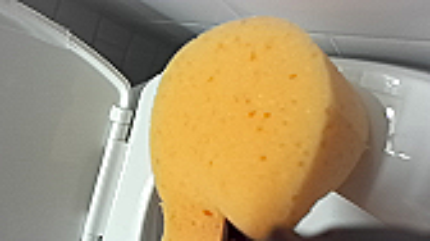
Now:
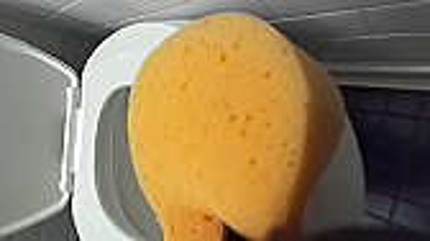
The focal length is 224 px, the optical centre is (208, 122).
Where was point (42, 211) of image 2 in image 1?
out of view
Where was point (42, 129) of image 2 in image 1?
[66, 165]
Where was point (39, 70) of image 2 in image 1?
[79, 76]
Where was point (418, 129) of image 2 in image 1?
out of view
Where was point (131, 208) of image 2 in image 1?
out of view
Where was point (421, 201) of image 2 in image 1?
out of view
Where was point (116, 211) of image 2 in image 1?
out of view
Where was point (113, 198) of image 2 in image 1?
out of view
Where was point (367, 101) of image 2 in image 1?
out of view
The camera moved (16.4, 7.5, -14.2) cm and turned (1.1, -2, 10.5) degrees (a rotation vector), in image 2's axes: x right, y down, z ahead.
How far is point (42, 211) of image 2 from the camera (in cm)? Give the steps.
In image 1: out of view, so can't triangulate
Depth by eye ≈ 42.3 cm
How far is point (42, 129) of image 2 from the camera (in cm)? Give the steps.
In image 1: (66, 165)
Lens distortion: small
Without the rotation = (66, 165) rotated by (-1.1, 2, -10.5) degrees = (86, 193)
Shift in y = 193 - 129 = 64 px
Pixels from centre = 193 - 122 = 71 px
Depth = (focal length × move down - pixels from centre × move ahead) / shift = (224 × 7.5 - 71 × (-14.2)) / 64 = (1680 - (-1008.2)) / 64 = 2688.2 / 64 = 42.0 cm
